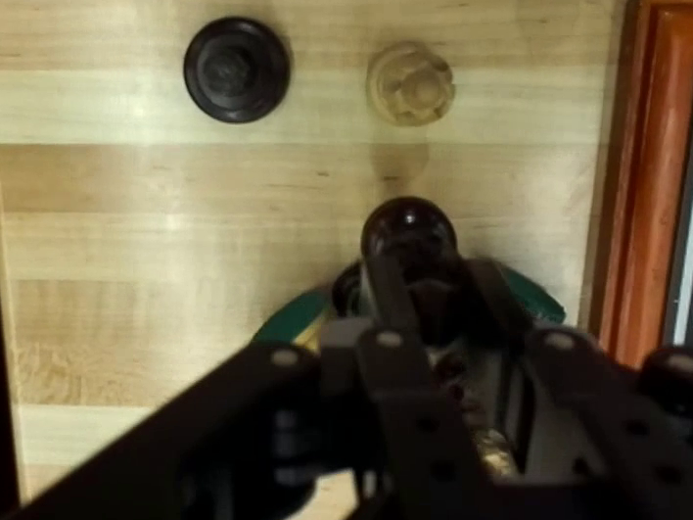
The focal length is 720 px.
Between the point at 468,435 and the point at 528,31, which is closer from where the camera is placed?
the point at 468,435

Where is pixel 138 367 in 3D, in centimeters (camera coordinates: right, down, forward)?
(-8.1, 4.2, 27.8)

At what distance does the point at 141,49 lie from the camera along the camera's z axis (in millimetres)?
246

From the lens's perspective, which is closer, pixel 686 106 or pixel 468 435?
pixel 468 435

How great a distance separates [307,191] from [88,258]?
0.09m

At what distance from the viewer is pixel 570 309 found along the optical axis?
0.27m

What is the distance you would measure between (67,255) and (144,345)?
0.04 metres

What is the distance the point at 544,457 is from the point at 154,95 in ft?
0.62

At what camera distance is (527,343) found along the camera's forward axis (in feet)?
0.43

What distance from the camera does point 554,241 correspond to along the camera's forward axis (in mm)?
265

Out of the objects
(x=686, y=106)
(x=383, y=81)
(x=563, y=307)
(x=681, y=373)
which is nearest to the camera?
(x=681, y=373)

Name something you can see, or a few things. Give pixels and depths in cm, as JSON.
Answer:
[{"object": "black pawn", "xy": [238, 70], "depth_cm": 23.4}]

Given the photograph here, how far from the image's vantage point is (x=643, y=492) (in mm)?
87

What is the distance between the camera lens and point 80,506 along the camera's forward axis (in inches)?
3.36

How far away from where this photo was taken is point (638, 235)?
0.813 ft

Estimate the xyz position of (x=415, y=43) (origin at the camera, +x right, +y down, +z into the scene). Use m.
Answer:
(0.023, -0.074, 0.243)

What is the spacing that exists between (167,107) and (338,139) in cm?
6.2

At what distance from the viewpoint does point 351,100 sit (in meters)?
0.25
